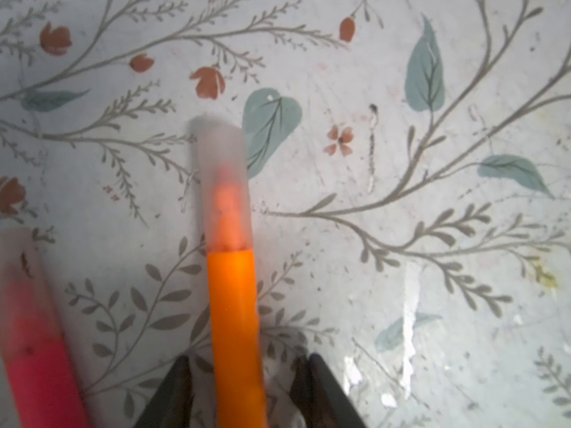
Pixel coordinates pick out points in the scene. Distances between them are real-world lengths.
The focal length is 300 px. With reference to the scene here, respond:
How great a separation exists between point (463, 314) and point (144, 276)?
0.109 metres

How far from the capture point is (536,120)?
116mm

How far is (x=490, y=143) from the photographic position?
4.48 inches

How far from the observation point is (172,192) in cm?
9.8

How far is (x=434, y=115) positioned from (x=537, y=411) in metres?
0.099

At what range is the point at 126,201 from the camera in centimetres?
9.5

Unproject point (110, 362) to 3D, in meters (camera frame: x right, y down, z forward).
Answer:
(-0.059, 0.046, 0.094)

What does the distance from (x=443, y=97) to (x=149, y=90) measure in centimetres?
10.3

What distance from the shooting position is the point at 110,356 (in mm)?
94

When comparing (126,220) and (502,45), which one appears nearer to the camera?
(126,220)

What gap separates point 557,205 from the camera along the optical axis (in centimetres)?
11.7

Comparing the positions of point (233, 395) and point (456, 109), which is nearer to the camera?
point (233, 395)

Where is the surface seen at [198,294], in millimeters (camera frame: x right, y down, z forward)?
(-30, 25, 98)

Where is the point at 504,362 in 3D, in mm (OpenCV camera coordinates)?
(72, 46, 112)

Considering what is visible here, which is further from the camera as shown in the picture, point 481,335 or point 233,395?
point 481,335

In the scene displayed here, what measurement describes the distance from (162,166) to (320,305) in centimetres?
7.0

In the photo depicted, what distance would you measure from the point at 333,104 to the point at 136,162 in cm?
7.1

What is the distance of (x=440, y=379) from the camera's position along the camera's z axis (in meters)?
0.109

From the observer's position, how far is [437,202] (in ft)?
0.363

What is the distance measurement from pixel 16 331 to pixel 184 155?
7.0cm

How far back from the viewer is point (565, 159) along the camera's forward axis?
0.117 meters
